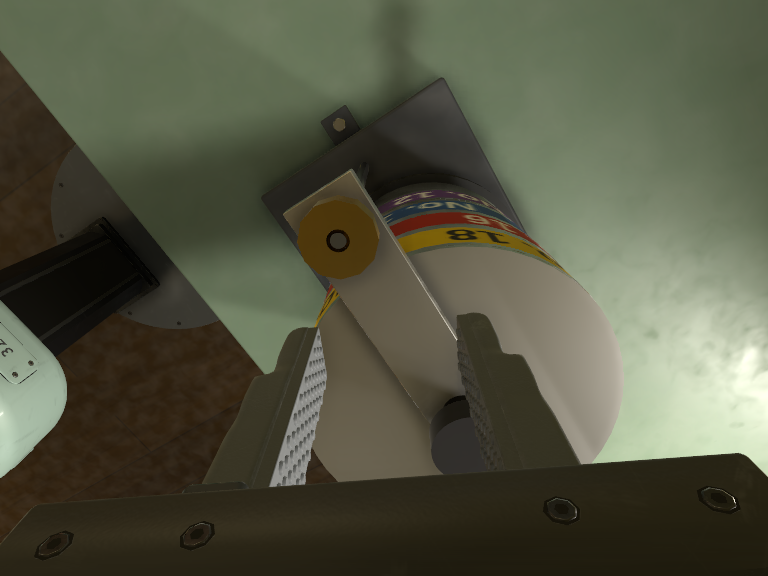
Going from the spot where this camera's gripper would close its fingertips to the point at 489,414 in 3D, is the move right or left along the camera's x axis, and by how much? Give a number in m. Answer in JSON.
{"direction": "right", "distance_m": 0.022}

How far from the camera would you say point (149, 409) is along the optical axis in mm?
1360

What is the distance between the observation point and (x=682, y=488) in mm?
67

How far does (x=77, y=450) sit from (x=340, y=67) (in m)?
1.505

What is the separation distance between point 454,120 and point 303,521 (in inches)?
13.49

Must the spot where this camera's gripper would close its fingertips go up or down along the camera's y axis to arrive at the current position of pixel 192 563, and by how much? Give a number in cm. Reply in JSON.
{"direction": "down", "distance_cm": 1.6}

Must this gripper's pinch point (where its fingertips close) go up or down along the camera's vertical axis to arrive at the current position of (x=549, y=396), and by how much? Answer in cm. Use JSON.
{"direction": "down", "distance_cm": 3.1}

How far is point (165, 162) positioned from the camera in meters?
0.392

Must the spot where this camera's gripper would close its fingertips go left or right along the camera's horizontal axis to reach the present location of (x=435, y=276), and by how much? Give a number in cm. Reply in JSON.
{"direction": "right", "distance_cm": 2.0}

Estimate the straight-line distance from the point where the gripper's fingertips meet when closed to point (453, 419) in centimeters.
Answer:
5.0

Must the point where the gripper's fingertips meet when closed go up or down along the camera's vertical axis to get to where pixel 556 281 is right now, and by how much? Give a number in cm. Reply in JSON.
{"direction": "up", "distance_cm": 2.3}

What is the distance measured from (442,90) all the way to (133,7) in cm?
23.5

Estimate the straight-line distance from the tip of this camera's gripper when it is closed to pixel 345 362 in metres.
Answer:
0.062

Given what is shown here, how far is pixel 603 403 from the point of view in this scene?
0.226m

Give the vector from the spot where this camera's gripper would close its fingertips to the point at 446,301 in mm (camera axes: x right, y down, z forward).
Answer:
(25, -14, 46)

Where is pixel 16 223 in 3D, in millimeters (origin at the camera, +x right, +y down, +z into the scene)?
(-894, -157, 1169)

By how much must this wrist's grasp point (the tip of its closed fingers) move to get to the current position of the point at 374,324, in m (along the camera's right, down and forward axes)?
(-0.006, -0.004, 0.041)

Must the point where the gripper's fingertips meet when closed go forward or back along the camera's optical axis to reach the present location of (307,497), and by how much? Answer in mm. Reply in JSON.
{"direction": "back", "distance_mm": 91}

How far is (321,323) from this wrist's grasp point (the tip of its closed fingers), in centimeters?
5.9

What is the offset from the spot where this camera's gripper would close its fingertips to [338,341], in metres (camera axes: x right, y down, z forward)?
(-0.022, 0.004, 0.053)
